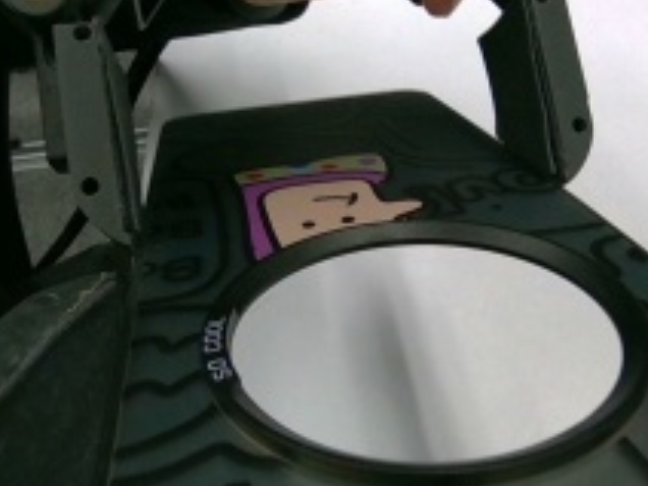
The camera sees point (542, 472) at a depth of 6.1 centimetres.
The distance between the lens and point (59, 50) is 11.6 centimetres.
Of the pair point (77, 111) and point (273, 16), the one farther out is point (273, 16).
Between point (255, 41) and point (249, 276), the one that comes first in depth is point (249, 276).
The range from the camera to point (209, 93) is 33.9 centimetres.
